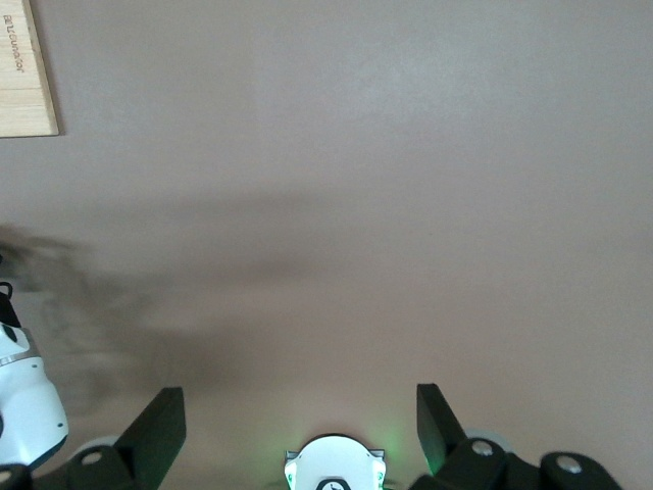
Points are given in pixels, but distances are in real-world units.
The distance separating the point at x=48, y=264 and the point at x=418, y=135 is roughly 63 cm.
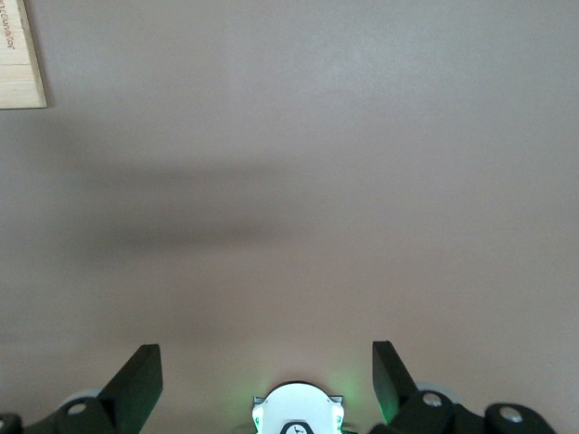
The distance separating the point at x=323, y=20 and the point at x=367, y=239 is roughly 36 cm.
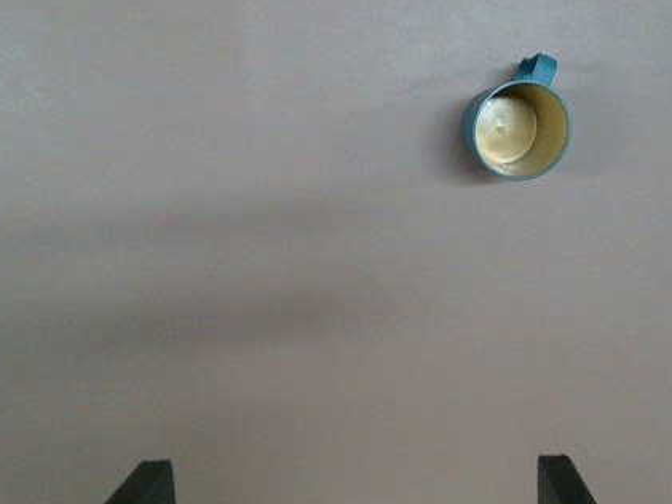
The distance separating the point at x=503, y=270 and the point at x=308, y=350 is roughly 22 cm.
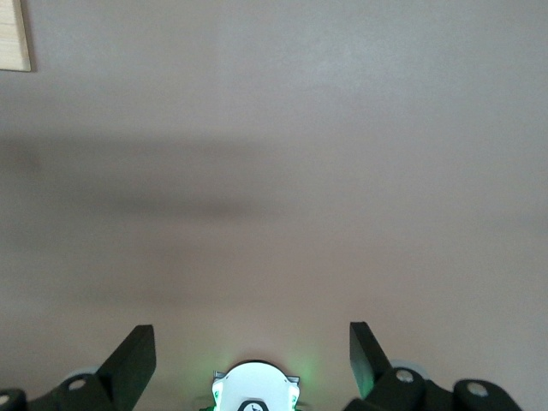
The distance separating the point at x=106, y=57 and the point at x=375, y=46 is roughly 42 cm.
